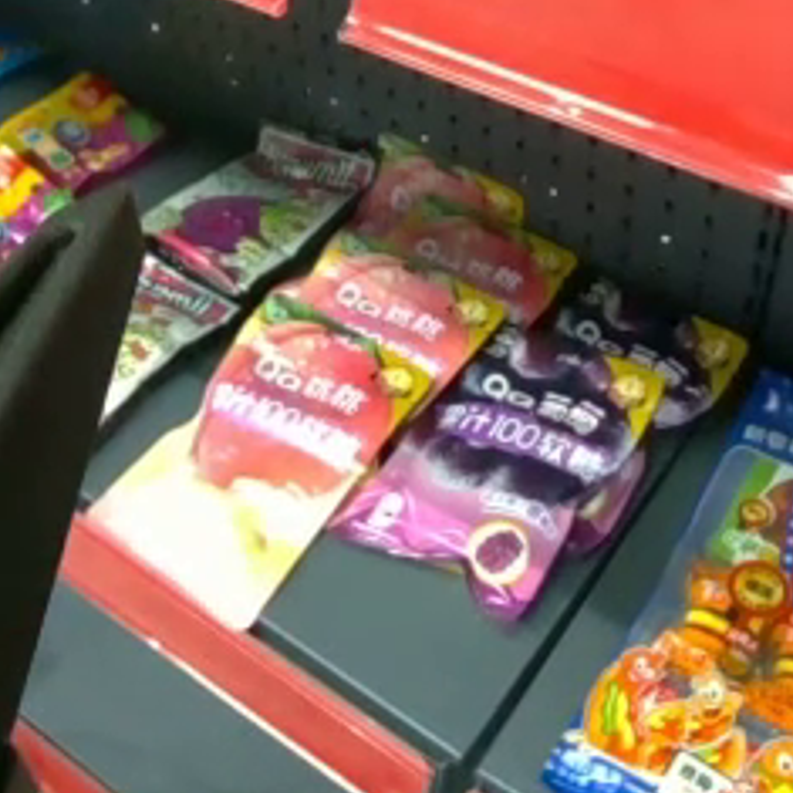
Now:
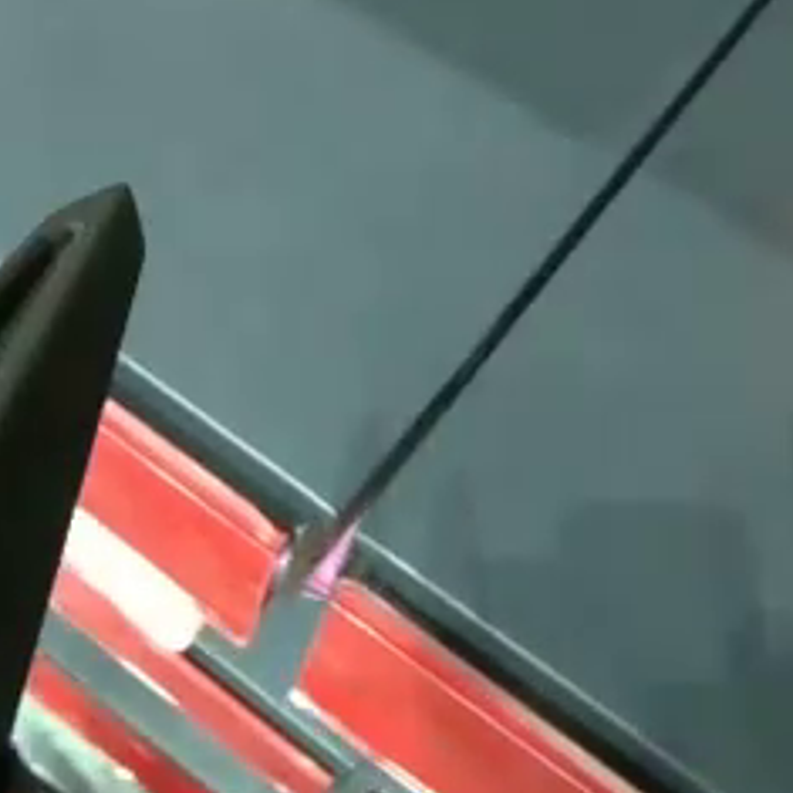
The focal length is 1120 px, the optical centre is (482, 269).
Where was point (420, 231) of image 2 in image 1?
out of view
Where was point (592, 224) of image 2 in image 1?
out of view
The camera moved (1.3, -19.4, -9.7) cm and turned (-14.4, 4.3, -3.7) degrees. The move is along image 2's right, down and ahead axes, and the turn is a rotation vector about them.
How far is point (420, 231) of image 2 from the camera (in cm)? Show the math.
In image 1: out of view, so can't triangulate
Estimated depth ≈ 30.7 cm
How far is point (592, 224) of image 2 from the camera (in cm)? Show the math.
In image 1: out of view, so can't triangulate
Estimated depth ≈ 31.6 cm
